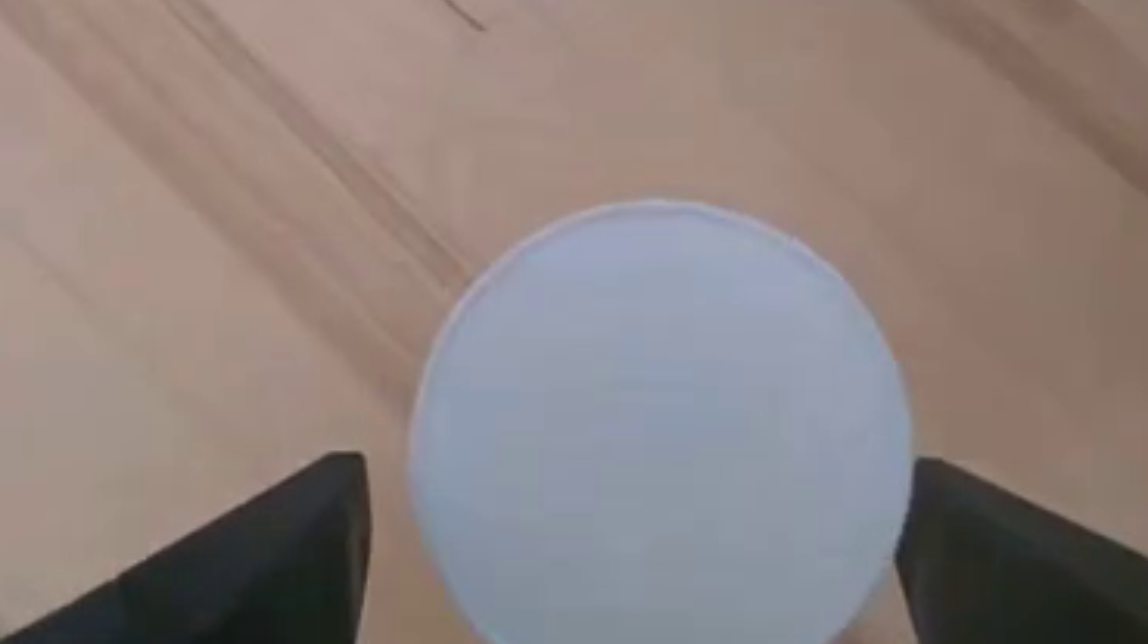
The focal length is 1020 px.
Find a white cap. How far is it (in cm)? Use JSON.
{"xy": [658, 474], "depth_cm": 9.5}
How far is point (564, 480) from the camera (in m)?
0.095
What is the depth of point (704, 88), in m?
0.163
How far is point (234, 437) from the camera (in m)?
0.163
